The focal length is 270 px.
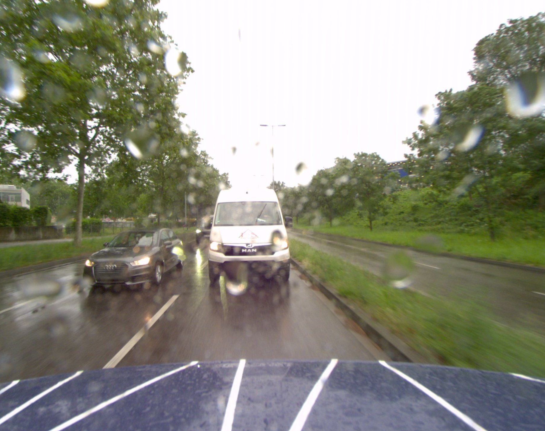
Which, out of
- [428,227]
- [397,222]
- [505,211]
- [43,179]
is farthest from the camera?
[397,222]

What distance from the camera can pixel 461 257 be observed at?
13204mm

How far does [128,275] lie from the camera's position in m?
5.57

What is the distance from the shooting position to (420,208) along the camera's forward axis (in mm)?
33764

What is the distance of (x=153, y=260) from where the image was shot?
6.20m

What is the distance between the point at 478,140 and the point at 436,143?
5.86ft

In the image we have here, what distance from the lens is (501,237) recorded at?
16.6 meters

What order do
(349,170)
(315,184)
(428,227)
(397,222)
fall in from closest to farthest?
(428,227) < (349,170) < (397,222) < (315,184)

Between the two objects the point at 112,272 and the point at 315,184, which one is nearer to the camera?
the point at 112,272

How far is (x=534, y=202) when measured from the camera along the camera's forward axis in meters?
22.3

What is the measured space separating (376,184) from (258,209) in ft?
79.1

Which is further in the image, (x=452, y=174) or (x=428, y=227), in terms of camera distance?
(x=428, y=227)

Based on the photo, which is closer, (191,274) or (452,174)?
(191,274)

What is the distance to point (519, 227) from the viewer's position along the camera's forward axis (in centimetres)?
1911

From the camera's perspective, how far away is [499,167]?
15.0 m

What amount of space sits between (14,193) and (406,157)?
93.0m

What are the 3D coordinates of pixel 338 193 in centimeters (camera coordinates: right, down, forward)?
(684, -228, 3032)

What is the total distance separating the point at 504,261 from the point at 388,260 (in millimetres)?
3948

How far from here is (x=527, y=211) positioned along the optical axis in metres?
21.6

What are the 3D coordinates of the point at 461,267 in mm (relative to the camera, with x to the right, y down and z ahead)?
(8546, 2409, 13498)

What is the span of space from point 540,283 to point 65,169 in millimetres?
22819

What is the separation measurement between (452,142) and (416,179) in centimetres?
392

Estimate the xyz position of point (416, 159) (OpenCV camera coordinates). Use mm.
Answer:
(9025, -3545, 18729)
